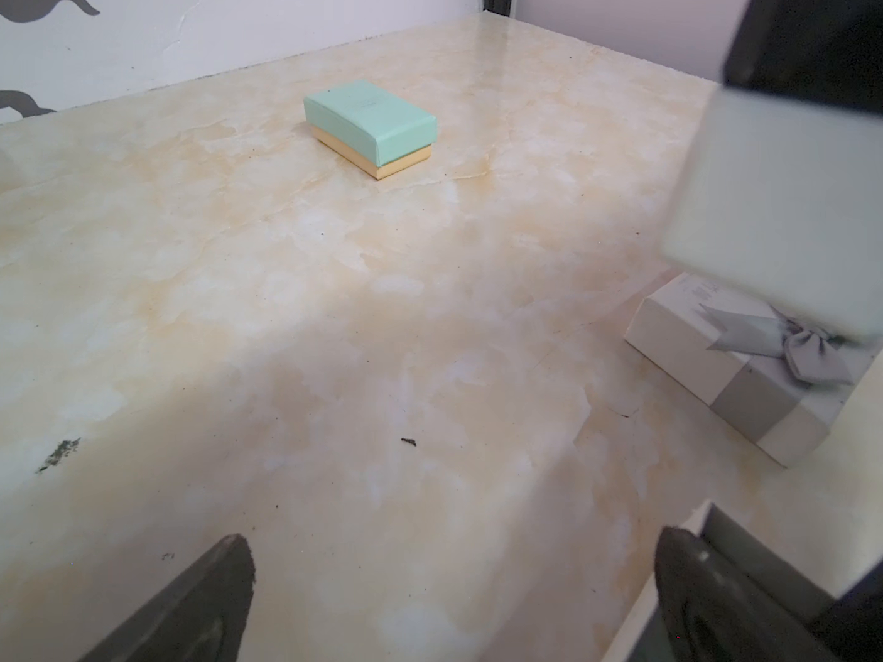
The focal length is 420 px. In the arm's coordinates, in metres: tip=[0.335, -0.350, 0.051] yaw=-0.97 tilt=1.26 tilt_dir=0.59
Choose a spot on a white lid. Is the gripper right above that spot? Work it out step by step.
White lid: at (750, 363)
Going straight down, the gripper lands at: (442, 609)
Offset right in the picture ≈ 0.114 m
Offset up in the picture ≈ 0.070 m
Picture right, in the arm's axes = (cos(yaw), sin(yaw)) = (cos(-0.97), sin(-0.97)) = (0.565, -0.825)
Picture up, in the arm's axes = (-sin(yaw), cos(yaw)) = (0.825, 0.565)
Move = offset right · picture right + offset up · picture up = 0.114 · (0.565, -0.825) + 0.070 · (0.825, 0.565) = (0.122, -0.054) m
Target = tip + move = (0.335, -0.350) + (0.122, -0.054) = (0.457, -0.404) m
Length of the move = √(0.122² + (-0.054)²) = 0.133 m
Lined up (within 0.02 m)? 0.133 ≥ 0.02, so no
